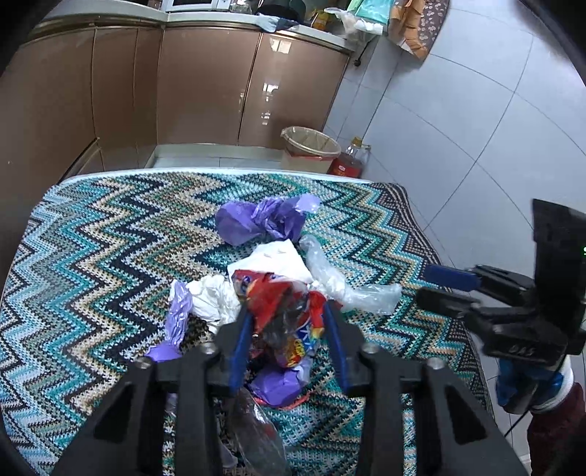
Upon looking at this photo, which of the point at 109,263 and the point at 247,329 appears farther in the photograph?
the point at 109,263

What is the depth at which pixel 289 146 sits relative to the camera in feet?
2.948

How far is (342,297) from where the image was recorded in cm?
18.0

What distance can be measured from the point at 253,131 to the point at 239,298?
113.3cm

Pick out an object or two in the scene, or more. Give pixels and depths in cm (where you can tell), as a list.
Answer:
- clear plastic bag [348,289]
- smaller purple scrap [278,384]: 12.7 cm
- white tissue [212,297]: 15.4 cm
- crumpled purple bag [264,219]: 20.8 cm
- red snack wrapper [282,311]: 11.6 cm

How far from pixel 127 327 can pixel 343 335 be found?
0.530 feet

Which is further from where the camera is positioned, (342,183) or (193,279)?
(342,183)

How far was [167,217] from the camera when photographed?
0.211m

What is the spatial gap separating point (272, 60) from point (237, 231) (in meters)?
1.025

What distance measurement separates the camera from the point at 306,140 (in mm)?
1042

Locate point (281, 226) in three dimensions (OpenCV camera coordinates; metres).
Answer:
(-0.009, -0.019, 0.219)

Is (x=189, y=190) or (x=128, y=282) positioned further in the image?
(x=189, y=190)

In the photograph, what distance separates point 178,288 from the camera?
13.3cm

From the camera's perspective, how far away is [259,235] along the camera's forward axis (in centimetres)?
22.4

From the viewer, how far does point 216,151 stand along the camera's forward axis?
1.095 m

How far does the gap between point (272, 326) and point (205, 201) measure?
7.06 inches

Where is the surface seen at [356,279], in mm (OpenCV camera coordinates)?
(72, 35, 233)

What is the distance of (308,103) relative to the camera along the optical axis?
99.8 centimetres
